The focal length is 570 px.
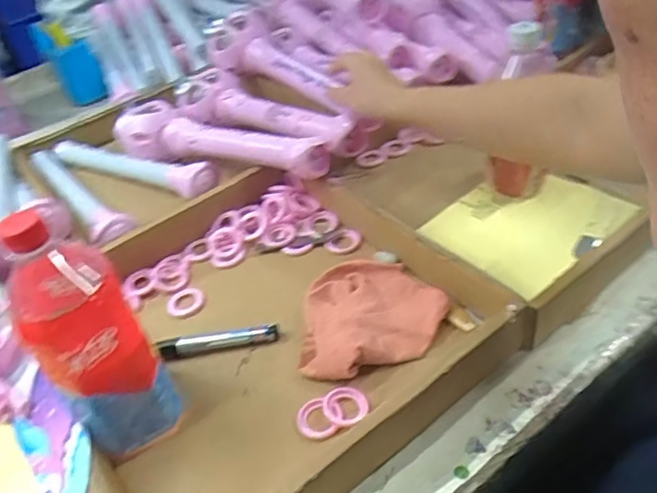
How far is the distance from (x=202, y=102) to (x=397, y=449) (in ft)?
1.928

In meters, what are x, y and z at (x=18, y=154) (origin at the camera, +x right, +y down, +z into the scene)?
(-0.451, -0.134, 0.836)

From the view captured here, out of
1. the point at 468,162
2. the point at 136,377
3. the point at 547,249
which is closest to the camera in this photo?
the point at 136,377

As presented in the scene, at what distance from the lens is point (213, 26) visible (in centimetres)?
91.8

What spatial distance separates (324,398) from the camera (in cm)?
48.7

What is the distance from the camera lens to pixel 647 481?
0.435 metres

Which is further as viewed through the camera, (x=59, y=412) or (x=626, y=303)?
(x=626, y=303)

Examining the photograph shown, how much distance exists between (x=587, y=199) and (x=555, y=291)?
0.197m

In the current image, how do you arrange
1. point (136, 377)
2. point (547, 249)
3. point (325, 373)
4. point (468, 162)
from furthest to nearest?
point (468, 162)
point (547, 249)
point (325, 373)
point (136, 377)

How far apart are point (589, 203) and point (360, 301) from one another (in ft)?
0.934

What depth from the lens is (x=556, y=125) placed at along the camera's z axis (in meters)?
0.467

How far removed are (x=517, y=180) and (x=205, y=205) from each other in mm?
361

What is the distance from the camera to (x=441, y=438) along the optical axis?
1.504 ft

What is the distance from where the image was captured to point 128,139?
79.2 centimetres

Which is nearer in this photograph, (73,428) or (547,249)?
(73,428)

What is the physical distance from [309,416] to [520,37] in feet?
1.358

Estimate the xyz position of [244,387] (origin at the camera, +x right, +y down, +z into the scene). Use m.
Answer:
(-0.076, 0.127, 0.517)

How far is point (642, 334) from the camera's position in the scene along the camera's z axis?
0.504 metres

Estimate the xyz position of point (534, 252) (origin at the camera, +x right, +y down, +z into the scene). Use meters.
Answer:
(0.218, 0.006, 0.609)

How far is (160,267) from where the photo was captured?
64.9cm

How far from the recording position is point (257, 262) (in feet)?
2.113

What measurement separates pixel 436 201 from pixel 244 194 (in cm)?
23.2

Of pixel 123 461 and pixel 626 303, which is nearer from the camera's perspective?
pixel 123 461
